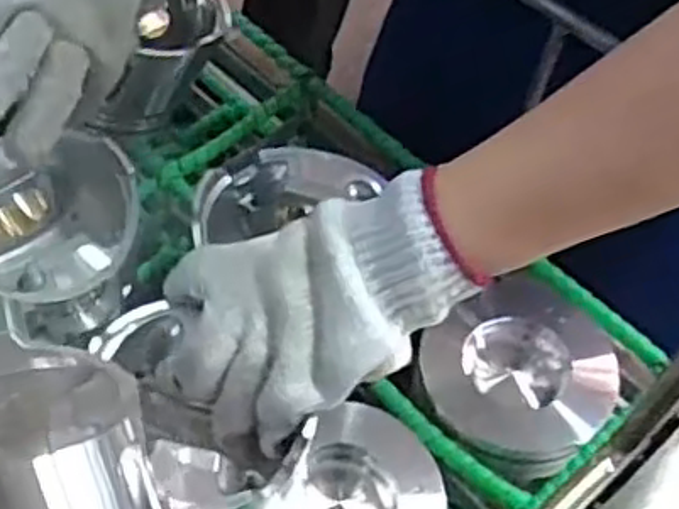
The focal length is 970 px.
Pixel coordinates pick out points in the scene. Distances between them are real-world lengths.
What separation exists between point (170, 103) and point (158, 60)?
37 millimetres

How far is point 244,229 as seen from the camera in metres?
0.569

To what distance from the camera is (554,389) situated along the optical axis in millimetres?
598

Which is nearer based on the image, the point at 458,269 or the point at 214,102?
the point at 458,269

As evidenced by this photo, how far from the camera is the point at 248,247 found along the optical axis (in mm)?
474

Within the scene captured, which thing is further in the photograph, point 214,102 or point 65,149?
point 214,102

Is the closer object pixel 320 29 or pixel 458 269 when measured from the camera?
pixel 458 269

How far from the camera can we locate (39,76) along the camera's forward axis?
48.4cm

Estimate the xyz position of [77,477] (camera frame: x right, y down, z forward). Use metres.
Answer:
(-0.087, 0.074, 0.311)

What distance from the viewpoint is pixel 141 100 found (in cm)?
60.9

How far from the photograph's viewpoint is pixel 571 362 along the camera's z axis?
0.602 meters

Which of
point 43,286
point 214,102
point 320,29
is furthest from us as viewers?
point 320,29

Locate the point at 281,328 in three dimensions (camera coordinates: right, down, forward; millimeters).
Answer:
(-28, 34, 447)

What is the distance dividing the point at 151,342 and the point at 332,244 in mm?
120

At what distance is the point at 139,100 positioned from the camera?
60.8cm

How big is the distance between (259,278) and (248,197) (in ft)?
0.370

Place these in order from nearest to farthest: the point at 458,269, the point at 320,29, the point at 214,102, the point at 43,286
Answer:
the point at 458,269, the point at 43,286, the point at 214,102, the point at 320,29

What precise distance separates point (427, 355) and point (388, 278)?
0.155m

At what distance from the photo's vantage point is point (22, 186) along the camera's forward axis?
0.541 m

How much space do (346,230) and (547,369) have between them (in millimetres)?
202

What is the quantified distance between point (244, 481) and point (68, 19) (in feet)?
0.839

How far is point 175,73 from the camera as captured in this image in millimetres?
594

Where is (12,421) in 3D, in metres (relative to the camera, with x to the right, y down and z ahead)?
(-0.128, 0.066, 0.363)
